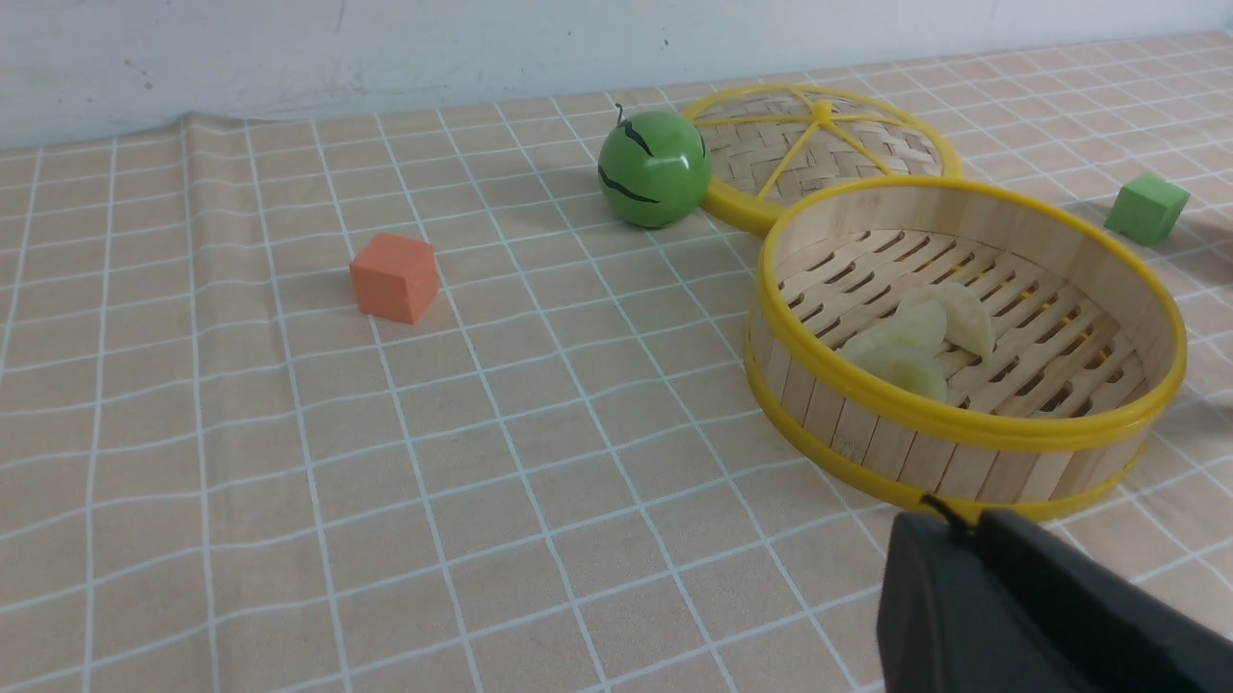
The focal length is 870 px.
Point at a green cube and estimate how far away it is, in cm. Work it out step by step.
Pixel: (1146, 209)
Edge pixels: (1117, 194), (1175, 224)
Size in pixels = √((1175 − 1117)² + (224 − 194)²) = 65 px
Physical size ≈ 4.7 cm
Depth = focal length × physical size ÷ size in pixels = 870 × 4.7 ÷ 65 = 62.9 cm
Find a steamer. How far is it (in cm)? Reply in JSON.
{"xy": [963, 424], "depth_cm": 38.6}
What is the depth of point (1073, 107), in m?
0.81
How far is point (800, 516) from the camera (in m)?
0.43
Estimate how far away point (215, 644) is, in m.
0.35
